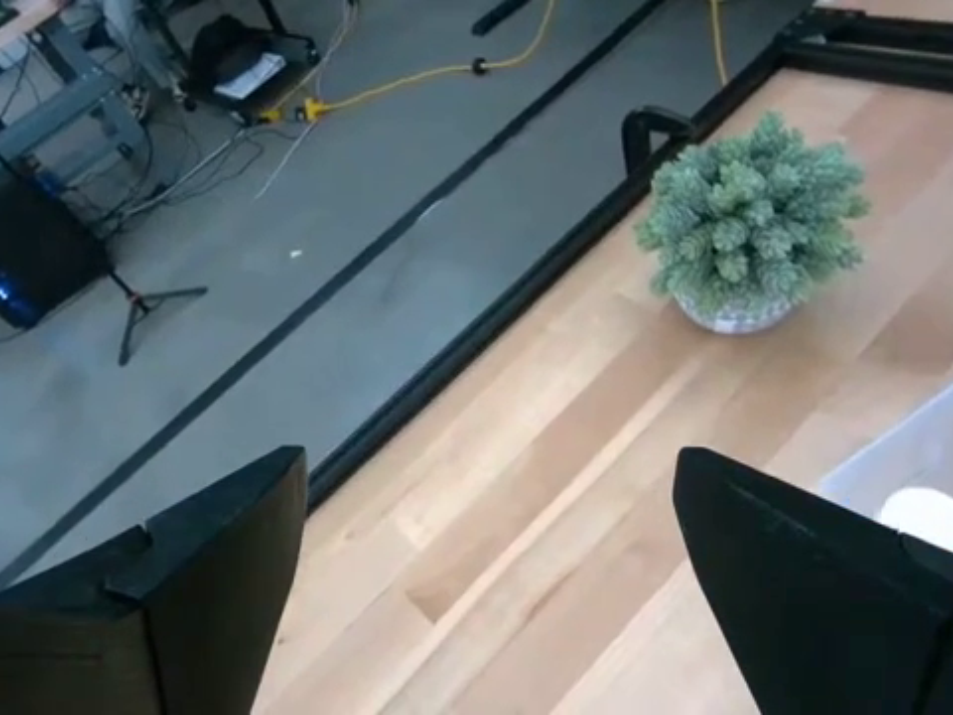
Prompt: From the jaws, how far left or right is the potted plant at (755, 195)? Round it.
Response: 21 centimetres to the right

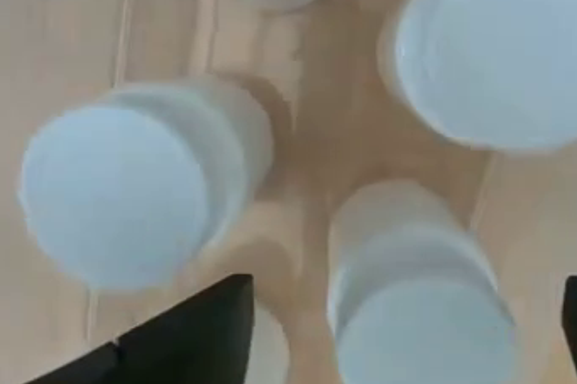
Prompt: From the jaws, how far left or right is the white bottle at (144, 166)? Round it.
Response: 5 centimetres to the left

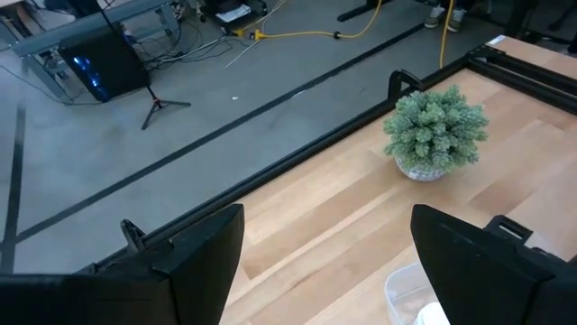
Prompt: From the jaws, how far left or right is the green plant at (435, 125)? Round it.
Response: 20 centimetres to the right

